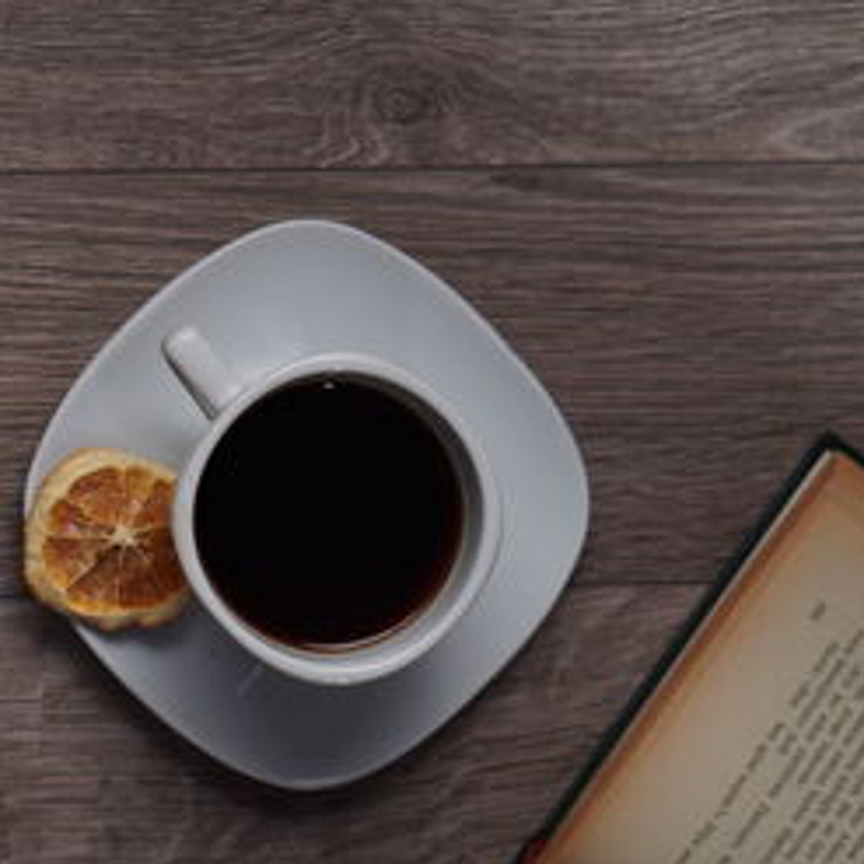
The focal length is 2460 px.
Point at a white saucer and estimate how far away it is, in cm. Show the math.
Pixel: (267, 334)
Opposite edges: (309, 222), (351, 774)
Size in pixels = √((351 − 309)² + (774 − 222)²) = 554 px
Real size ≈ 14.7 cm
Distance from the camera = focal length × real size / size in pixels = 2460 × 14.7 / 554 = 65.3 cm
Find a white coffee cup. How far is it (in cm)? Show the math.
Pixel: (414, 397)
Opposite edges: (187, 330), (442, 634)
Size in pixels = √((442 − 187)² + (634 − 330)²) = 397 px
Real size ≈ 9.8 cm
Distance from the camera = focal length × real size / size in pixels = 2460 × 9.8 / 397 = 60.7 cm
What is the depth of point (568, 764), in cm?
68.1
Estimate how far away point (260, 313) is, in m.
0.648
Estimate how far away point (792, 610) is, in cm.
65.6
